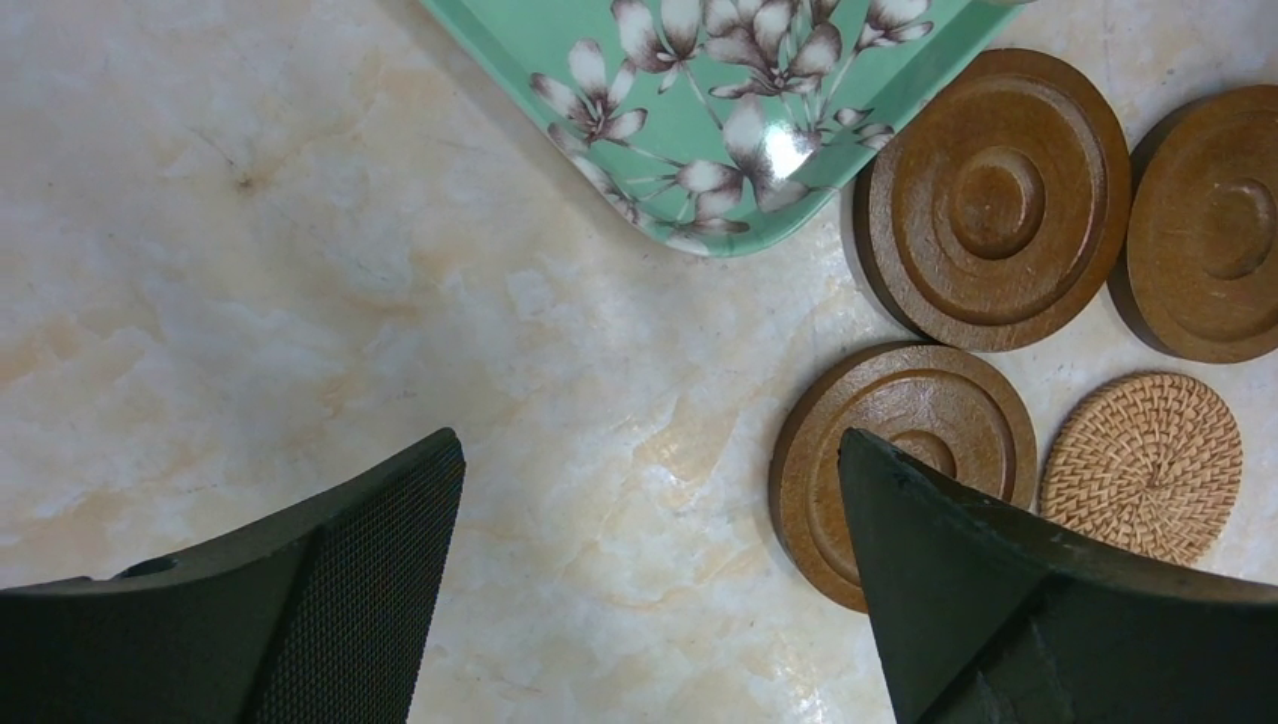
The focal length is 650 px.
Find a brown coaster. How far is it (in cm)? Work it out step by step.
Position in the image: (992, 202)
Edge pixels: (896, 316), (1107, 105)
Apparent size = sqrt((1107 - 896)^2 + (316 - 105)^2) = 298 px
True size: about 11.2 cm
Depth = focal length * true size / apparent size = 650 * 11.2 / 298 = 24.4 cm
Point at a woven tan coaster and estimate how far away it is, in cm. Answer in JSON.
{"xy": [1143, 475], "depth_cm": 27.6}
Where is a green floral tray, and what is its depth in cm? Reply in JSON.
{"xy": [716, 104], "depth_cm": 22.1}
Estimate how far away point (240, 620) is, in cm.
6.8
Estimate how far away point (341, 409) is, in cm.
21.9
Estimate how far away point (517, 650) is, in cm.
24.6
